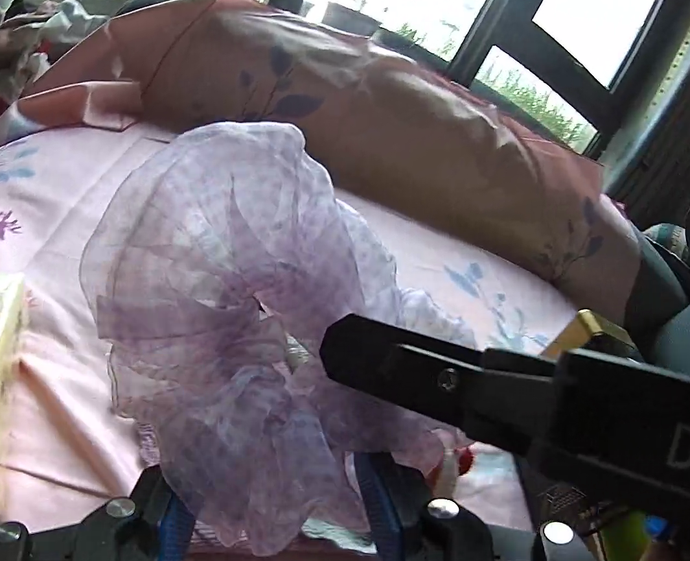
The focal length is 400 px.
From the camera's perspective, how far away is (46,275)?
0.699 feet

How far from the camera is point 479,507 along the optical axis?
0.24 meters

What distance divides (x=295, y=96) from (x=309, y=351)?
0.49m

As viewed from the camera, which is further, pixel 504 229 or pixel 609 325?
pixel 504 229

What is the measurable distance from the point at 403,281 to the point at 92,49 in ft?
1.61

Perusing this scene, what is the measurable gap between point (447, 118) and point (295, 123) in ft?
0.76

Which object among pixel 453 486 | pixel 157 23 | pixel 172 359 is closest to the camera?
pixel 172 359

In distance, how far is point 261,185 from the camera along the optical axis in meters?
0.10

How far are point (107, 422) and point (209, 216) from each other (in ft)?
0.48

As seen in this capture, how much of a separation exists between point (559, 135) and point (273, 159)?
1.64 metres

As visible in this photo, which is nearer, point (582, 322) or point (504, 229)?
point (582, 322)

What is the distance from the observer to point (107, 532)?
0.06m

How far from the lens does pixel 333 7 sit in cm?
105.7

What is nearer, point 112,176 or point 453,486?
point 453,486

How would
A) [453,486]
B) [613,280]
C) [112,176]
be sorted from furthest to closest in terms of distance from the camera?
[613,280] > [112,176] > [453,486]

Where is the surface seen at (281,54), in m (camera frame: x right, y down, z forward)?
(-0.076, -0.318, 0.486)

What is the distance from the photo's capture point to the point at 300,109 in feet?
1.70

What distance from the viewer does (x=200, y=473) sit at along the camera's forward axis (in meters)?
0.08

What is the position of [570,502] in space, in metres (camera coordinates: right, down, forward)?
(0.171, 0.150, 0.221)

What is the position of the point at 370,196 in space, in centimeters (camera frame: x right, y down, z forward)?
(3.7, -11.7, 55.0)

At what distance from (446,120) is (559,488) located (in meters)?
0.51

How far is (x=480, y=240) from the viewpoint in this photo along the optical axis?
61.9 centimetres

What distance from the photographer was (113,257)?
87 millimetres
